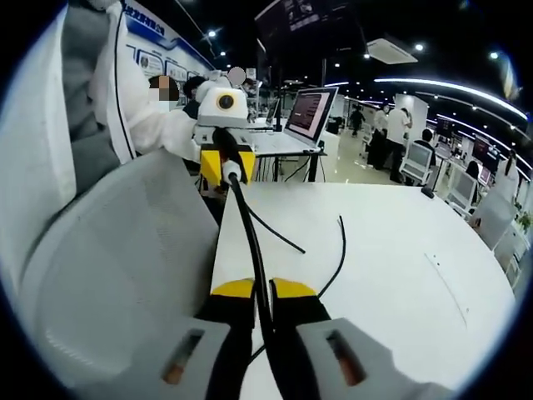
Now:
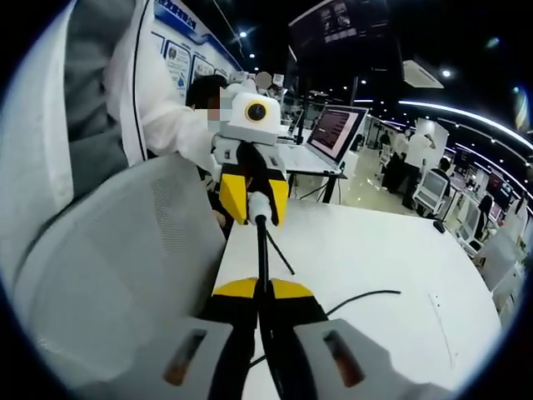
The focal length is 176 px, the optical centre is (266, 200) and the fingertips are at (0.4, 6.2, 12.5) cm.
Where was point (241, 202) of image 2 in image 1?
[217, 169]
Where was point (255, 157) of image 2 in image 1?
[227, 137]
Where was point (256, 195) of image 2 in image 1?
[228, 162]
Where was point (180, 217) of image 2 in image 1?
[172, 207]
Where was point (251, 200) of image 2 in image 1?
[225, 166]
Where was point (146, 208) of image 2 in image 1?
[141, 201]
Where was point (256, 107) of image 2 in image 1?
[225, 97]
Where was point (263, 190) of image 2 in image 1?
[234, 159]
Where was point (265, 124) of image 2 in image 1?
[234, 111]
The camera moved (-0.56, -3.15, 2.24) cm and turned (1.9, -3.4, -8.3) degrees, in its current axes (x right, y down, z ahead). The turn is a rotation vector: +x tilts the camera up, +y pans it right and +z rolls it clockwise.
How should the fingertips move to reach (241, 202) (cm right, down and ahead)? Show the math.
Match in image 1: (217, 169)
Lens distortion: small
With the camera's turn undone = (217, 169) rotated by (-1.9, 3.4, 8.3) degrees = (233, 169)
Disparity in y = 169 - 202 = -33 px
Pixels from centre = 169 - 200 = -31 px
Depth = (focal length * move down - pixels from centre * move ahead) / disparity = (176 * (-3.15) - (-31) * 2.24) / (-33) = (-554.4 - (-69.44)) / (-33) = -484.96 / (-33) = 14.7 cm
Right of the camera = (x - centre x) * depth / focal length = (241 - 266) * 14.7 / 176 = -2.1 cm
Down from the camera = (y - centre y) * depth / focal length = (202 - 200) * 14.7 / 176 = 0.2 cm
Offset = (right, down, depth) - fingertips = (-2.1, 0.2, 14.7) - (0.4, 6.2, 12.5) = (-2.5, -6.0, 2.2) cm
Is that point where the fingertips would close? no
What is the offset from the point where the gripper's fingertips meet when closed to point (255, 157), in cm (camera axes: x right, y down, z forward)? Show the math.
Match in image 1: (227, 137)
Lens distortion: too large to triangulate
Estimated depth ≈ 20.3 cm
Right of the camera = (x - centre x) * depth / focal length = (255 - 266) * 20.3 / 176 = -1.3 cm
Down from the camera = (y - centre y) * depth / focal length = (157 - 200) * 20.3 / 176 = -5.0 cm
Offset = (right, down, depth) - fingertips = (-1.3, -5.0, 20.3) - (0.4, 6.2, 12.5) = (-1.7, -11.2, 7.8) cm
Is that point where the fingertips would close? no
